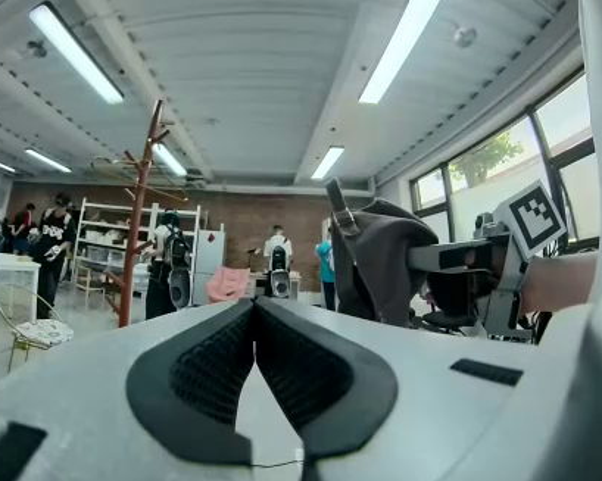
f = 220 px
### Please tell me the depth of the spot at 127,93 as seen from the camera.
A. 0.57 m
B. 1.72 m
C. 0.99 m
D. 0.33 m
B. 1.72 m

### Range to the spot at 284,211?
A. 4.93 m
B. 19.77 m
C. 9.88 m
A. 4.93 m

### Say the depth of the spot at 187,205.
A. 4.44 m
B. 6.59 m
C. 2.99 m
A. 4.44 m

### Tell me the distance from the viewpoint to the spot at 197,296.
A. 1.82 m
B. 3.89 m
B. 3.89 m

